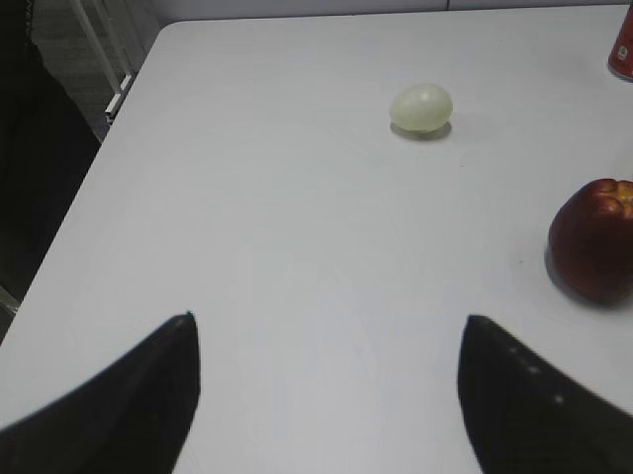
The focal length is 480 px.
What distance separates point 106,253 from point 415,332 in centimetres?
27.3

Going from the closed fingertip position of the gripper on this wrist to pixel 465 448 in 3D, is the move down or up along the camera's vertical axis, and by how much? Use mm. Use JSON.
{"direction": "down", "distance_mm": 110}

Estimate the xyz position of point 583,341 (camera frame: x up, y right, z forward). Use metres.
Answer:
(-0.085, 0.189, 0.351)

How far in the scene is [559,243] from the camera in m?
0.359

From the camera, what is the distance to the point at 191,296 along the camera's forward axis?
0.394 m

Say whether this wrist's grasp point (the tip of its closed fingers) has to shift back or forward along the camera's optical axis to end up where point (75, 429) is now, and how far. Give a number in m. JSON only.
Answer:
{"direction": "back", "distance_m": 0.049}

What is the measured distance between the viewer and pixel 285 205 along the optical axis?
453mm

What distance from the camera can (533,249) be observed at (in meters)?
0.406

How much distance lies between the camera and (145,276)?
1.343 ft

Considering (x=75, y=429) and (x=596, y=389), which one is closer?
(x=75, y=429)

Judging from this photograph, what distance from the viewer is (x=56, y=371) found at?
0.358 metres

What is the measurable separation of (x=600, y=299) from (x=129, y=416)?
379 mm

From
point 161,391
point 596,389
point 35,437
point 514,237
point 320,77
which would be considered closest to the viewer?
point 35,437

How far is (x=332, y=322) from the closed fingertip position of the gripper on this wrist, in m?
0.255

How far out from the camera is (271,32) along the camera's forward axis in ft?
2.154

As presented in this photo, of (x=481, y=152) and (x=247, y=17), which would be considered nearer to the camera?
(x=481, y=152)

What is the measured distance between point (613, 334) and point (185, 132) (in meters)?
0.438

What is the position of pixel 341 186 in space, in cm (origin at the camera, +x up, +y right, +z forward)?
(3.6, 2.1, 46.5)

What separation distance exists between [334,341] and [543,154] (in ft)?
0.926

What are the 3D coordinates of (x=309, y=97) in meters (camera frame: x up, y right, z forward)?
(0.145, -0.012, 0.558)

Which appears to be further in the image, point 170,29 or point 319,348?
point 170,29

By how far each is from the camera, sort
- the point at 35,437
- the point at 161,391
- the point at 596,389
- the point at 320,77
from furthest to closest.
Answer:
the point at 320,77
the point at 596,389
the point at 161,391
the point at 35,437

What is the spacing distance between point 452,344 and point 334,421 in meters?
0.102

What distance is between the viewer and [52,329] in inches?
15.03

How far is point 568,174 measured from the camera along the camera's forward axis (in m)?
0.457

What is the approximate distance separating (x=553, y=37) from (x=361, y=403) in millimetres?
517

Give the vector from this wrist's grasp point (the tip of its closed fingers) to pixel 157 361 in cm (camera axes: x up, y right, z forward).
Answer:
(0.6, -3.3, -2.8)
